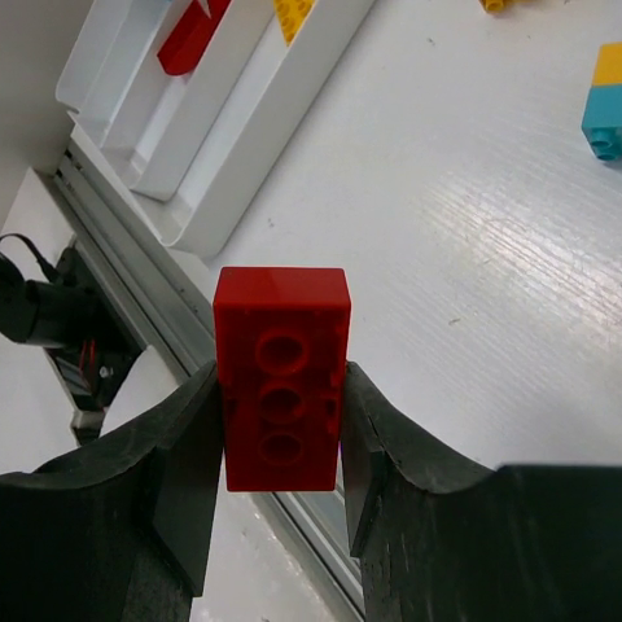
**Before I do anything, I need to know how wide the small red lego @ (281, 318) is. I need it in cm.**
~3.0 cm

